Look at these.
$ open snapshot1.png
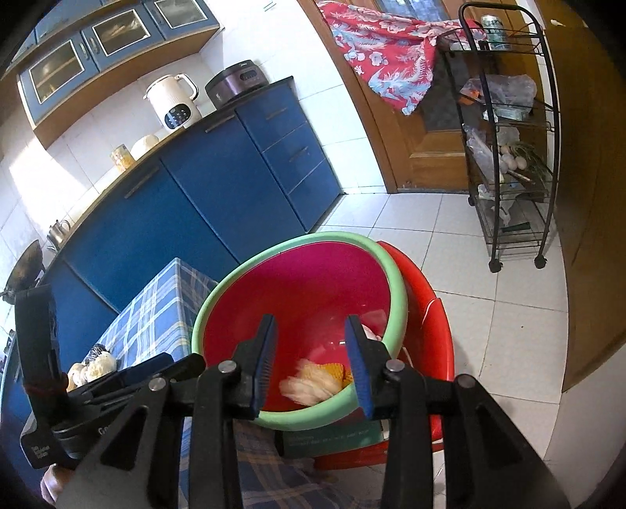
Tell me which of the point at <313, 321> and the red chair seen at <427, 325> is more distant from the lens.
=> point at <313, 321>
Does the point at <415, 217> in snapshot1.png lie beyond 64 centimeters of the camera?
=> yes
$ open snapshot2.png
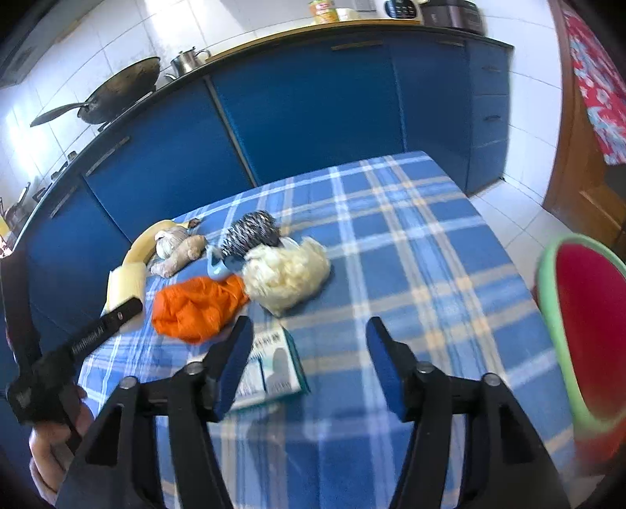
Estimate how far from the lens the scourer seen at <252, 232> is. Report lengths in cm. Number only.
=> 23.3
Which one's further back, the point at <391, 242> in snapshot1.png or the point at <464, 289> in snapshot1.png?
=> point at <391, 242> in snapshot1.png
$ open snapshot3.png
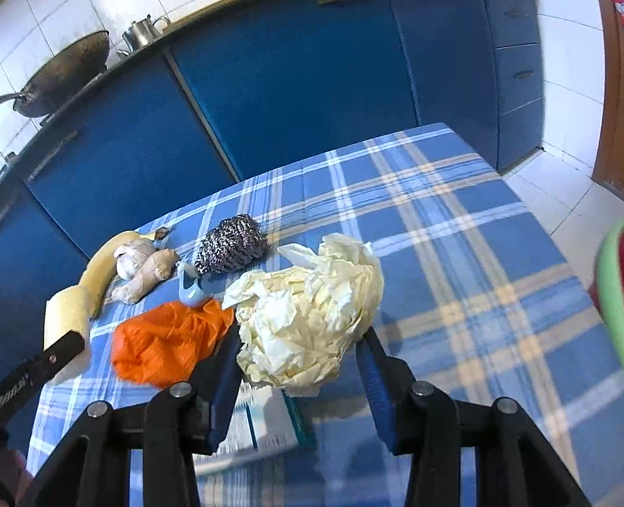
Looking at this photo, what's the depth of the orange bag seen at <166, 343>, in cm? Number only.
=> 16.2
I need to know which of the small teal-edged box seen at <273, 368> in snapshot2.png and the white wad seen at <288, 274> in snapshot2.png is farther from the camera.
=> white wad
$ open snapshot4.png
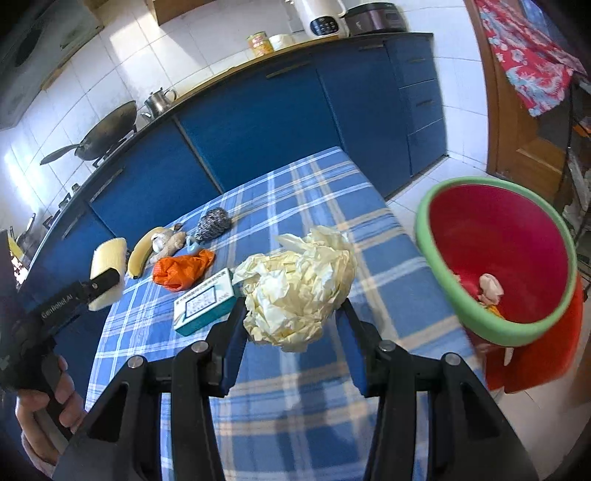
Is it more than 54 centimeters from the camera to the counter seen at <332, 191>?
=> no
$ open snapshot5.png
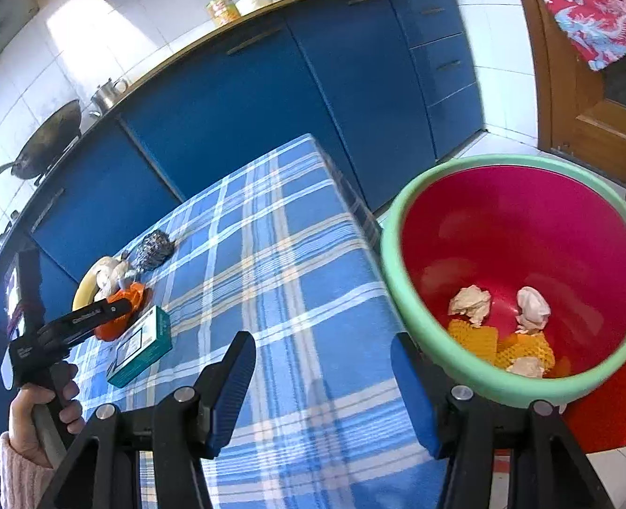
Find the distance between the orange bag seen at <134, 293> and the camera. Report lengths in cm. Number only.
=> 30.1
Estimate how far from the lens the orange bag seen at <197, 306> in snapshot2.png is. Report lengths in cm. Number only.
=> 17.5
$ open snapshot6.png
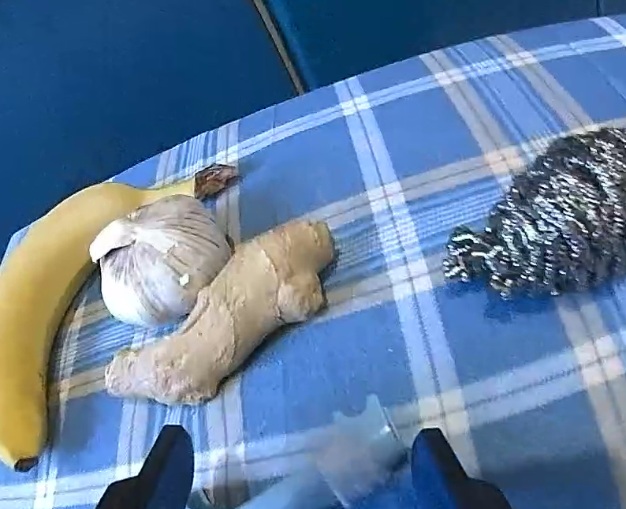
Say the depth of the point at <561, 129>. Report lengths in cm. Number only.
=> 17.2
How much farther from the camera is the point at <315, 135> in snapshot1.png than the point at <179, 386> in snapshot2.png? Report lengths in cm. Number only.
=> 113.2
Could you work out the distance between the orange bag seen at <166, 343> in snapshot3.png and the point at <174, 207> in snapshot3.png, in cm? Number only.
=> 45.2
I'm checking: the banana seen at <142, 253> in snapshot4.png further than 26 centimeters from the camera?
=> yes
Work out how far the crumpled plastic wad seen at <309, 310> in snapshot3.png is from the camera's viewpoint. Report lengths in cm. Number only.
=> 9.5
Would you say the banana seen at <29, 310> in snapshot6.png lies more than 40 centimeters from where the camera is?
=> no
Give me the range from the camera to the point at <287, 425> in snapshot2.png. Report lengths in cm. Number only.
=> 13.2
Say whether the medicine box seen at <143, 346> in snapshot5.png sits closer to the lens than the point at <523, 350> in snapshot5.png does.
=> yes
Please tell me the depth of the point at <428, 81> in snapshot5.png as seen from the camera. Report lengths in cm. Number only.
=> 84.3
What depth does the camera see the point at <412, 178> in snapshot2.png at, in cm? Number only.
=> 27.6
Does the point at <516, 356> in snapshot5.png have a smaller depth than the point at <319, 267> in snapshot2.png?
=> no
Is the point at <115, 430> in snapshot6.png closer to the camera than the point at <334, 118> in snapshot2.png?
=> yes
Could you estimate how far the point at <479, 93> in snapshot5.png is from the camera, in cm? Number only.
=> 99.0
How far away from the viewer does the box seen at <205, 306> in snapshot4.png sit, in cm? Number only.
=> 23.0
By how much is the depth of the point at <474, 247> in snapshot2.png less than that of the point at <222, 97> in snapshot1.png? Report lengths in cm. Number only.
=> 79.6
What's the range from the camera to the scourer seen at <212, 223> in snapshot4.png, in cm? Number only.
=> 33.5
